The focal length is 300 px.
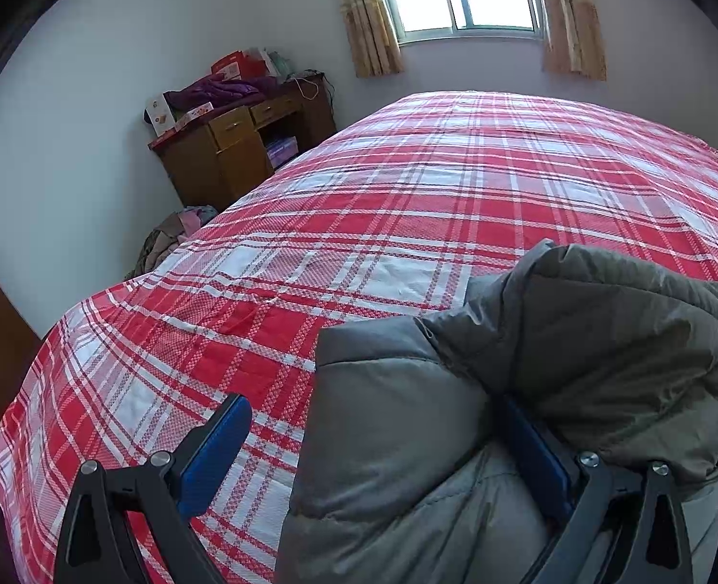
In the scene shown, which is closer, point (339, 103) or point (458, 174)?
point (458, 174)

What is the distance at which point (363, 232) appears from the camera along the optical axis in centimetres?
25.2

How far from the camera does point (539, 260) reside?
0.301 feet

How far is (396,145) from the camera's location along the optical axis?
1.370 ft

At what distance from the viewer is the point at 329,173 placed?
0.377 metres

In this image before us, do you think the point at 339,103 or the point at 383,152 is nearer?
the point at 383,152

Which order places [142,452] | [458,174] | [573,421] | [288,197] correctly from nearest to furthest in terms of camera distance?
1. [573,421]
2. [142,452]
3. [458,174]
4. [288,197]

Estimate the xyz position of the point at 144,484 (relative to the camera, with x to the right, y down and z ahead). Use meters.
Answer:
(-0.055, 0.047, 0.048)

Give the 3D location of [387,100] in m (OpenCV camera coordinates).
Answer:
(0.174, -1.308, 1.726)

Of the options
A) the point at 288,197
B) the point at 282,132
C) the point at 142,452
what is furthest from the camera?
the point at 282,132

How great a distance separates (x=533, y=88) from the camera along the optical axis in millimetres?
1249

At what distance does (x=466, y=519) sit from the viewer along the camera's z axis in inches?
2.39

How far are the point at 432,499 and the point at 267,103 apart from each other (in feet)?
5.940

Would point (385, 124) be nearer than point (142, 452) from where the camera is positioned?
No

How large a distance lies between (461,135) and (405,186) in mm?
215

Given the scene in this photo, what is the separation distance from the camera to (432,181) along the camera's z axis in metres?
0.295

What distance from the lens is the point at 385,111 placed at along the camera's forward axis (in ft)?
2.470

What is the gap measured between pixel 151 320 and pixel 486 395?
0.292 metres

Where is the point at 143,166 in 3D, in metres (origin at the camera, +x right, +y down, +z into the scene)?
(-1.244, -0.744, 1.275)

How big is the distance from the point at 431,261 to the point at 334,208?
132 mm

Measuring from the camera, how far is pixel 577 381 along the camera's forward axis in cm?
8.1

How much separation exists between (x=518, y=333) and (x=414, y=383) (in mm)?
41
